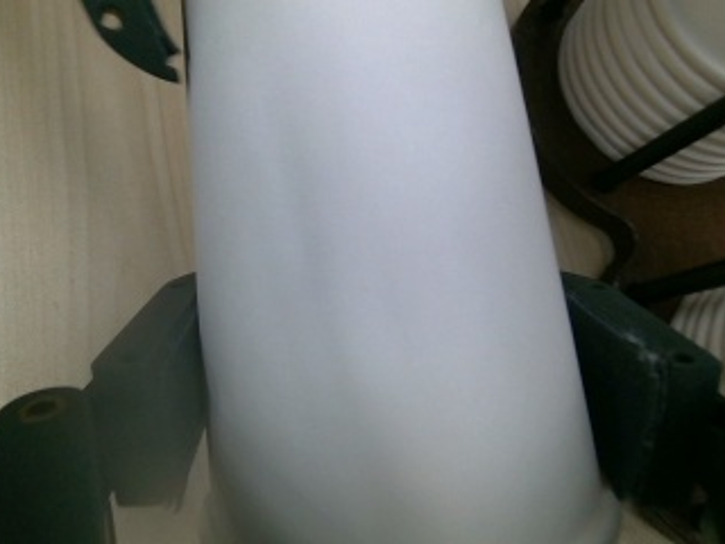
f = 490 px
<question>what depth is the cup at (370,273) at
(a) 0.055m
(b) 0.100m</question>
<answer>a</answer>
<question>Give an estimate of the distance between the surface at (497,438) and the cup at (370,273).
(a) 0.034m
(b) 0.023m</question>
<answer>b</answer>
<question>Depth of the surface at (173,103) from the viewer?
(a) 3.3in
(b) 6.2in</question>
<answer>b</answer>
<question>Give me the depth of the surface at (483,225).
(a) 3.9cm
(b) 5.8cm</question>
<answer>b</answer>
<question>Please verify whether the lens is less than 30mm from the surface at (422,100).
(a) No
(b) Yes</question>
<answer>a</answer>
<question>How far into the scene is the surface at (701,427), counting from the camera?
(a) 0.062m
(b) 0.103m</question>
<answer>a</answer>
